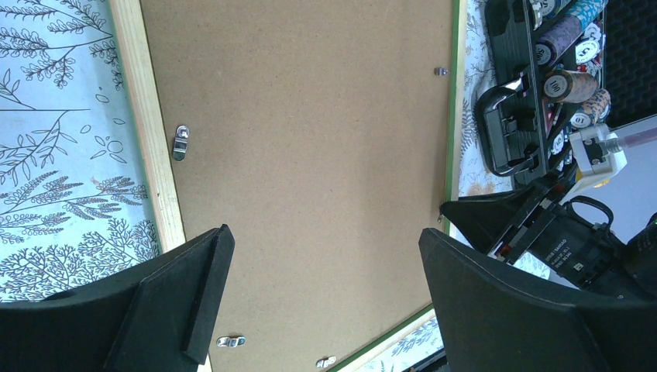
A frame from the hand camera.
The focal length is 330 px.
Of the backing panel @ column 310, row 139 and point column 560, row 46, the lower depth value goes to the backing panel @ column 310, row 139.
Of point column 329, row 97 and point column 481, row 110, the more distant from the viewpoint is point column 481, row 110.
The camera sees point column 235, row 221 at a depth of 25.5 cm.
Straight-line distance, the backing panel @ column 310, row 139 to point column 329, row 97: 4.0 cm.
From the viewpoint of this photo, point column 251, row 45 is 23.4 cm away.
